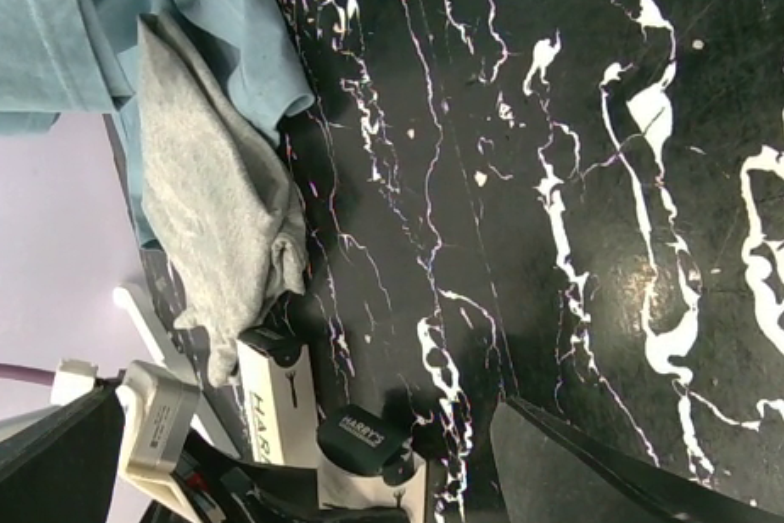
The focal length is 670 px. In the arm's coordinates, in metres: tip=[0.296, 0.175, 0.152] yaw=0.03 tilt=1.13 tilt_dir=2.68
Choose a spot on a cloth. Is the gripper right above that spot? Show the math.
Cloth: at (221, 194)
Where the gripper would land: (691, 297)
Gap right in the picture: about -0.299 m
Gap up in the picture: about -0.025 m (as if seen from straight overhead; perspective puts the point's pixel above the landing spot)
Picture right, in the arm's axes = (cos(yaw), sin(yaw)) = (cos(0.03), sin(0.03)) = (1.000, 0.030)
Picture up, in the arm's axes = (-sin(yaw), cos(yaw)) = (-0.030, 1.000)
Move = gap right * picture right + gap up * picture up = -0.299 * (1.000, 0.030) + (-0.025) * (-0.030, 1.000) = (-0.298, -0.034) m
New position = tip + move = (0.296, 0.175) + (-0.298, -0.034) = (-0.002, 0.141) m
Distance to move = sqrt((-0.298)^2 + (-0.034)^2) = 0.300 m
Lined up (within 0.02 m)? 0.300 >= 0.02, so no
